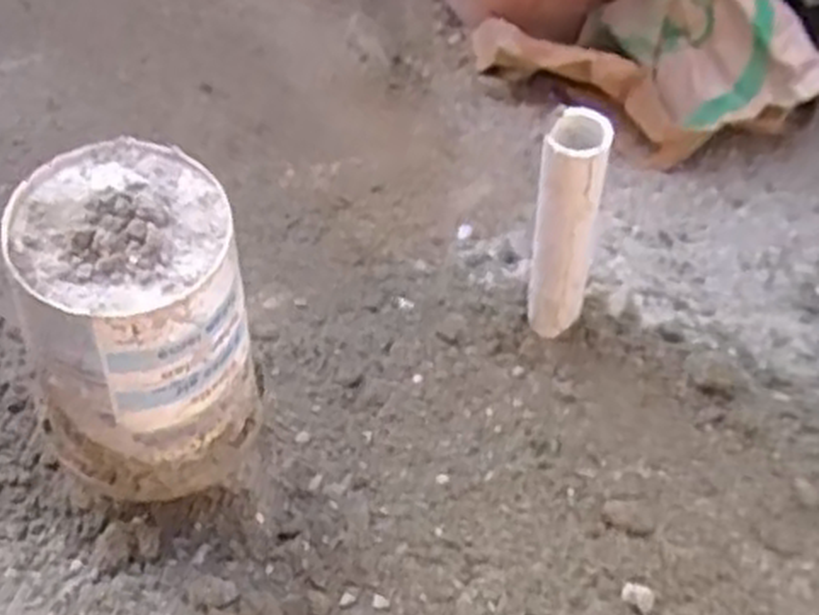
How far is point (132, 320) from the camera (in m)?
0.41
